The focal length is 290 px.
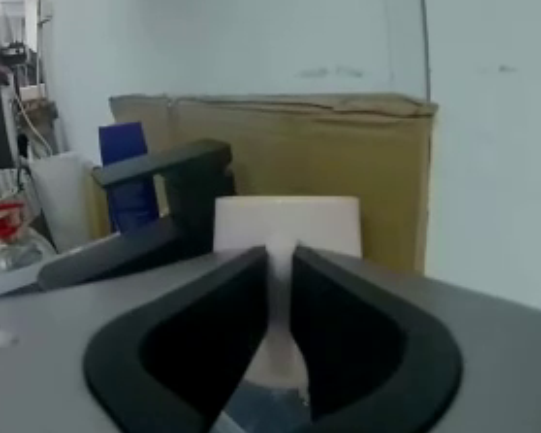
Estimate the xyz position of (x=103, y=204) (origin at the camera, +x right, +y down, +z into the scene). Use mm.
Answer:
(-561, -11, 950)

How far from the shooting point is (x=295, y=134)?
0.227 meters

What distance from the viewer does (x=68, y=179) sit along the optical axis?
990 mm

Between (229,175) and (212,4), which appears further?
(212,4)

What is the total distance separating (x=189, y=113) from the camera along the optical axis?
33.0 cm

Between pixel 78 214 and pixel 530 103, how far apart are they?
1.273m

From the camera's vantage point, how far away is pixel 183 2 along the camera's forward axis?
325 millimetres

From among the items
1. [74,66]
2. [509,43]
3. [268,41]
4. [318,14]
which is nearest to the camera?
[509,43]

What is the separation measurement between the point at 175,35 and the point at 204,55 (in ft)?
0.286

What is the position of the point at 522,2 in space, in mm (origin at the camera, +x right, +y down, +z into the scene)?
(140, -101, 97)

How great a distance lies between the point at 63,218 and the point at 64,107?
2.128ft

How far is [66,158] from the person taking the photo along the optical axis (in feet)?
3.265

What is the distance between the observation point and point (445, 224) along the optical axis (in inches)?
7.67

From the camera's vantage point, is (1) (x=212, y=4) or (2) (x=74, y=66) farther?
(2) (x=74, y=66)

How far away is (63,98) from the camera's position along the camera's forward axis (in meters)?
1.261

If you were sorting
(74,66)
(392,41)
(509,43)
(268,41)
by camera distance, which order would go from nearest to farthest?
(509,43)
(392,41)
(268,41)
(74,66)

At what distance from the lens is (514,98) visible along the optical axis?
0.127 m

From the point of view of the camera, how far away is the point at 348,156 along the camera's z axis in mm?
202

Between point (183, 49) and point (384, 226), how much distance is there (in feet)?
1.158

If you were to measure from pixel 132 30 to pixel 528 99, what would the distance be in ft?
2.023

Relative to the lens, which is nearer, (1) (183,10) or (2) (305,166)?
(2) (305,166)

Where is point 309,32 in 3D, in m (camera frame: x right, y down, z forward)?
(0.034, -0.158, 0.218)

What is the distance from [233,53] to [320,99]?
6.21 inches
